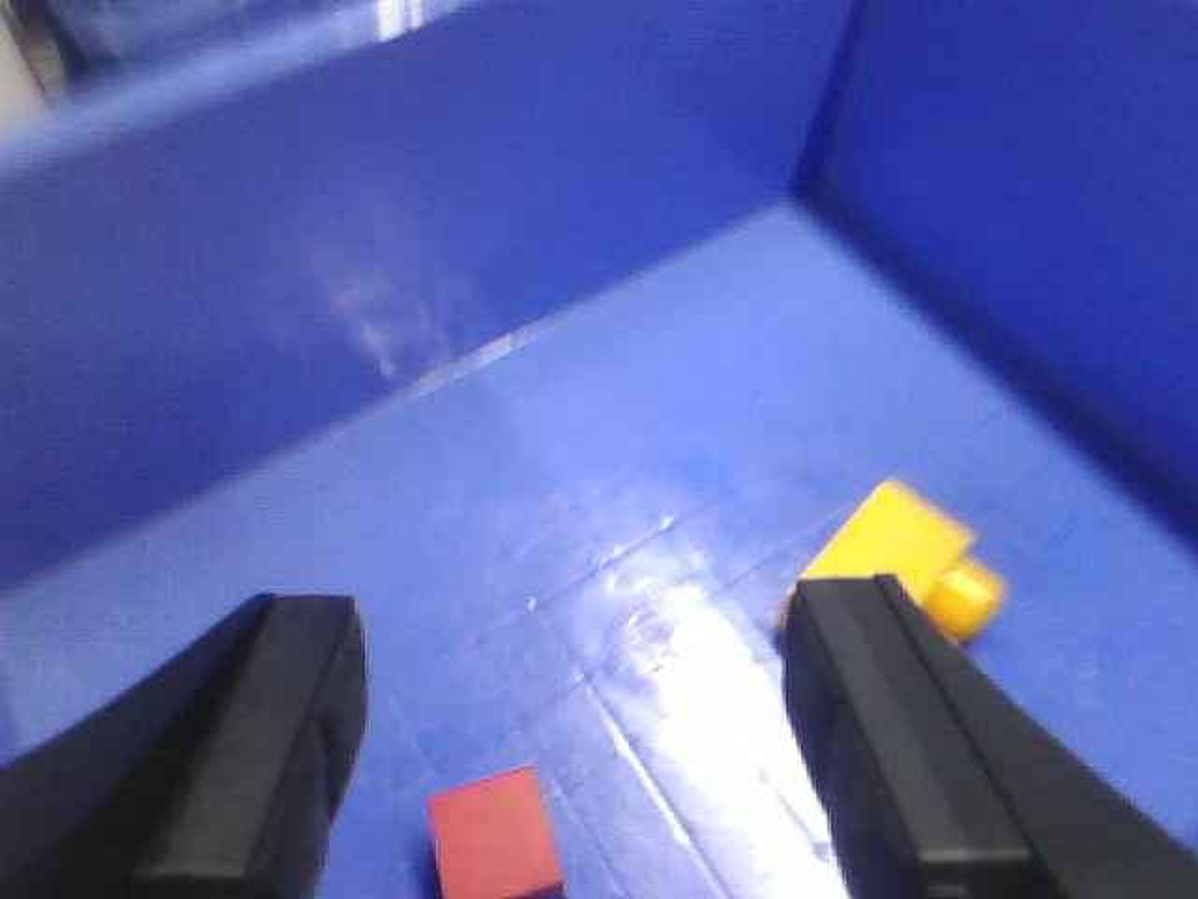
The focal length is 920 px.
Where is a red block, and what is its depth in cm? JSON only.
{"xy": [496, 853], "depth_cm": 26.6}
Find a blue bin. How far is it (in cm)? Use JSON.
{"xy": [517, 326], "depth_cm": 43.7}
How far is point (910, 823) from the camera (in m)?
0.08
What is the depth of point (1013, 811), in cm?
7.6
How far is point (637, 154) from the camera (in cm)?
40.4
